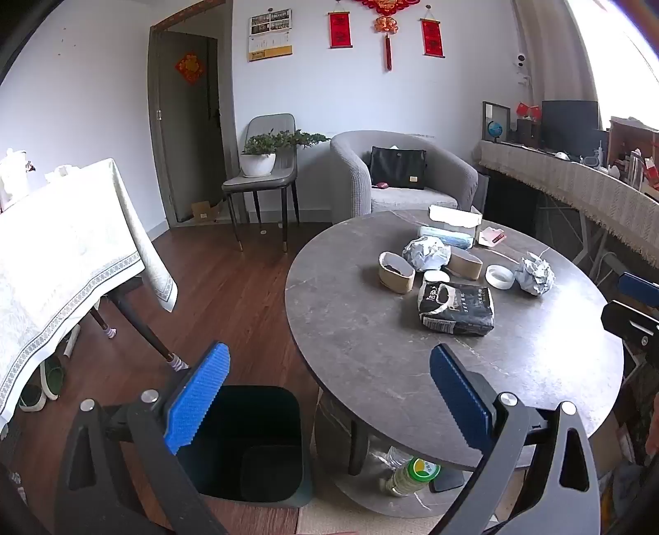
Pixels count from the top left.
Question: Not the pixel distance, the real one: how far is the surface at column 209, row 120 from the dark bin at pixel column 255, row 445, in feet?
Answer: 9.1 ft.

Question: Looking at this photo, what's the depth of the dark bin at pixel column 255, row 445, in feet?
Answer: 1.7 ft.

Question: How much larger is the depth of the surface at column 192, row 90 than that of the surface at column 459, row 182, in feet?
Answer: 2.1 ft.

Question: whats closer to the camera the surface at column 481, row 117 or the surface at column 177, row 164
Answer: The surface at column 481, row 117.

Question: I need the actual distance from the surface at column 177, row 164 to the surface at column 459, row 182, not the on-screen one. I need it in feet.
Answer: 7.5 ft.

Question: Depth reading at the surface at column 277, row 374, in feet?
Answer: 2.5 ft.

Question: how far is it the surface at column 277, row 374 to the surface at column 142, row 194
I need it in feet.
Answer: 6.3 ft.

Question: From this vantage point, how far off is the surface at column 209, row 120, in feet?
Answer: 6.9 ft.

